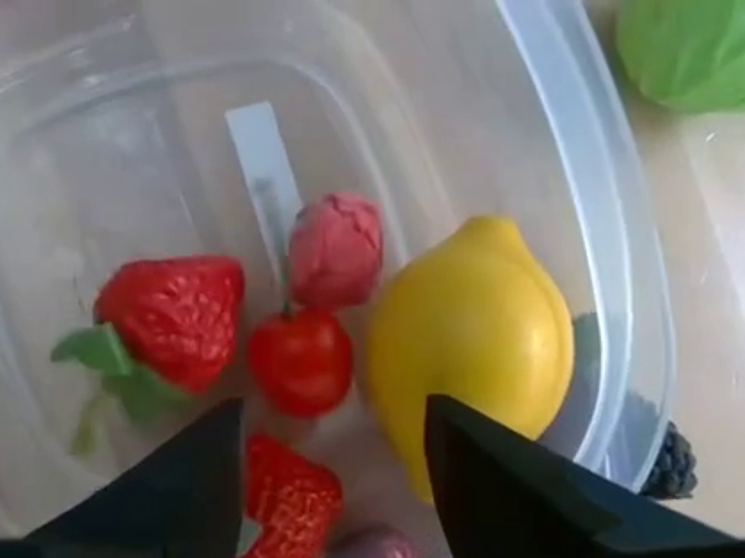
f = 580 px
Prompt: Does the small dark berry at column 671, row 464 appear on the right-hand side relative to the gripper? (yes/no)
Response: Yes.

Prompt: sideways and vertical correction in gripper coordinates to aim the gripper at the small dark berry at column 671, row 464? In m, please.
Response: Right by 0.083 m and down by 0.026 m.

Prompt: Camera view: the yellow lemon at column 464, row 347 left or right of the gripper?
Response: Right.

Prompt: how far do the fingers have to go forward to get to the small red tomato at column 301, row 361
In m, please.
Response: Approximately 0.019 m.

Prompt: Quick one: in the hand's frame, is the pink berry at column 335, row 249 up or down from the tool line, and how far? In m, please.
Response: Up by 0.026 m.

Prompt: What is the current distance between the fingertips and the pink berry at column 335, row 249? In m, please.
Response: Approximately 0.039 m.

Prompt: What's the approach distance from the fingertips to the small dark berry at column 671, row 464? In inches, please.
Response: Approximately 0.9 in.

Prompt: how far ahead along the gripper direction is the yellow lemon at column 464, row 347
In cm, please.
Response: Approximately 0.6 cm.

